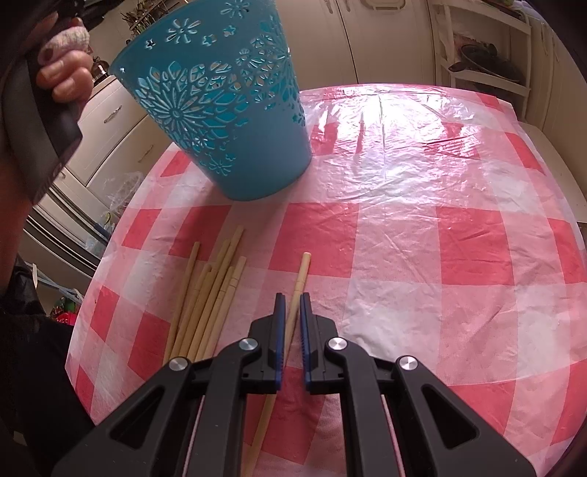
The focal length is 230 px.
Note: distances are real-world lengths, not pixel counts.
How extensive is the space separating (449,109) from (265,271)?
10.16 inches

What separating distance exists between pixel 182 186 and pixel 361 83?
98.4cm

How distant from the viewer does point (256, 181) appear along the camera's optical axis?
170 millimetres

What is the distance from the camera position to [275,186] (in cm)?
18.0

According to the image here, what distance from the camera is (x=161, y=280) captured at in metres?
0.17

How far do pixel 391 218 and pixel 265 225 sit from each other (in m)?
0.09

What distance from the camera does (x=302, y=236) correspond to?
0.15 meters

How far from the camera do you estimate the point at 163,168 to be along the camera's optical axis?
284mm

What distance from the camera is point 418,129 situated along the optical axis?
0.17 meters

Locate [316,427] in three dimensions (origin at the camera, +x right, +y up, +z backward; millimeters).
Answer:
(12, -94, -89)

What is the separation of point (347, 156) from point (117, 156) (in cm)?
124.5

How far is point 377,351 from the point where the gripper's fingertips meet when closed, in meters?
0.05

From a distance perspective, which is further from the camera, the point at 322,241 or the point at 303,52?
the point at 303,52

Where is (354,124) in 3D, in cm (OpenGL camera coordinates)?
(6.2, 12.4, -20.2)

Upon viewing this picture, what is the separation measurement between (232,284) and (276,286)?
33 millimetres

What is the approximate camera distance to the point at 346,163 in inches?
7.00

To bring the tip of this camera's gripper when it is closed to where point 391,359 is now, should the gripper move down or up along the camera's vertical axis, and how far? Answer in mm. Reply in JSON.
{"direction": "down", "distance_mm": 21}

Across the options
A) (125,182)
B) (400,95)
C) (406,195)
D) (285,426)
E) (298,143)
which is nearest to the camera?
(285,426)

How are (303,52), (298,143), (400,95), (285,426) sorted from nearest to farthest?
(285,426) < (298,143) < (400,95) < (303,52)

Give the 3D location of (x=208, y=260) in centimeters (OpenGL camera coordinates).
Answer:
(-6.7, -1.2, -17.0)

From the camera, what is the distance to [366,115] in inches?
8.09

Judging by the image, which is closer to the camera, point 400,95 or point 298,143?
point 298,143

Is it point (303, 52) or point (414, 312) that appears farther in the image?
point (303, 52)

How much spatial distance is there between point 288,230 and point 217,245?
60mm

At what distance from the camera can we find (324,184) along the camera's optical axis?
17.2cm

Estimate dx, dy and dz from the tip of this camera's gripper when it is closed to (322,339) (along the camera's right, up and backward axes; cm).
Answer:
(1.0, -0.1, 4.5)

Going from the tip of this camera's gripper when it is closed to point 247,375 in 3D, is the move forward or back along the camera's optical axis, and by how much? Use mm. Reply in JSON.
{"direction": "back", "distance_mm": 62}
